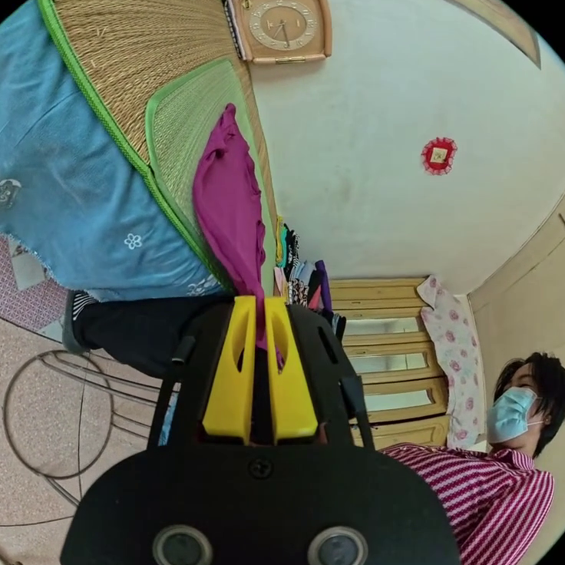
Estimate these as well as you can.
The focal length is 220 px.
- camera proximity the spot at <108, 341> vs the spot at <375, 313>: spot at <108, 341>
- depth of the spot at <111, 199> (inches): 7
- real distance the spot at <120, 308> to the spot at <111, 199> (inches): 12
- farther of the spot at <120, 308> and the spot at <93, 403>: spot at <93, 403>
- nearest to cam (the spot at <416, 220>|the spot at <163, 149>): spot at <163, 149>
